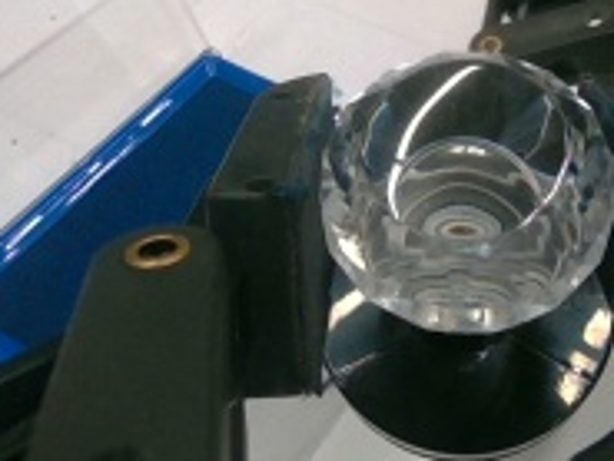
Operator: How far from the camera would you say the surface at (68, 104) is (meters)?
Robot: 0.296
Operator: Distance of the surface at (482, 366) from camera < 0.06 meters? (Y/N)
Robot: N.
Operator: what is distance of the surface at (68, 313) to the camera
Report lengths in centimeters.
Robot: 22.6
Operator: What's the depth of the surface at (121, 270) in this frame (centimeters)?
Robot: 7.7
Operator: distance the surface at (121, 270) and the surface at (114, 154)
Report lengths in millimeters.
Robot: 190
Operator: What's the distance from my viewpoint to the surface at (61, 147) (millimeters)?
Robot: 283
